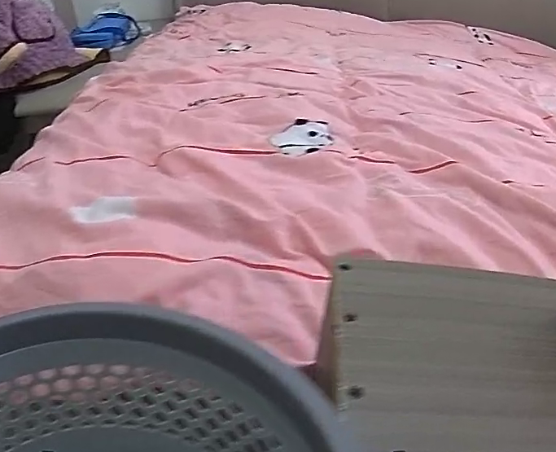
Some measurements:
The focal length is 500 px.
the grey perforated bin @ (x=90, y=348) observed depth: 0.255 meters
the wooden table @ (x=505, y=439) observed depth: 0.222 meters
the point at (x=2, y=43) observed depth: 1.123 meters
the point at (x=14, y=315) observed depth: 0.244 meters
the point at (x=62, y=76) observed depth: 1.350 meters
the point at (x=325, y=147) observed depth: 0.665 meters
